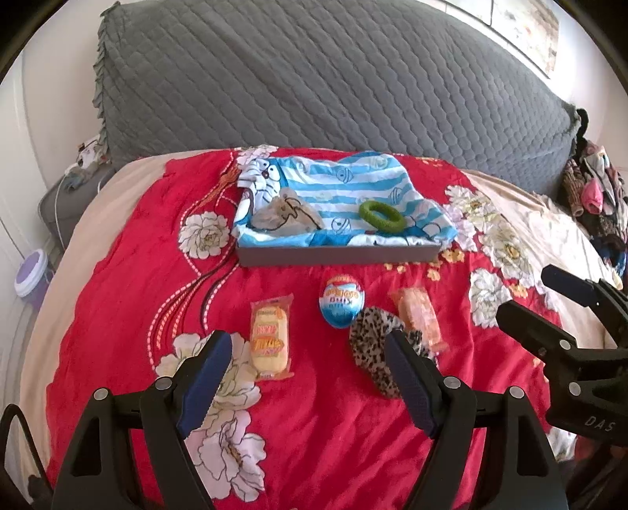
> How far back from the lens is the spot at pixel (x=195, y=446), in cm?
17.2 centimeters.
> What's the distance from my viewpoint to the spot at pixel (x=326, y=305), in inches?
10.7 inches.
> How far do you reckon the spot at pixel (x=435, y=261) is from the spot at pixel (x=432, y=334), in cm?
14.8 centimeters.
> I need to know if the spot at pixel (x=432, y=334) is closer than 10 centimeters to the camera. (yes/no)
No.
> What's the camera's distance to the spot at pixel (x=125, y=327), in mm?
230 millimeters.
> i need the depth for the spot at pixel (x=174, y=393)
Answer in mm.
66 millimeters.
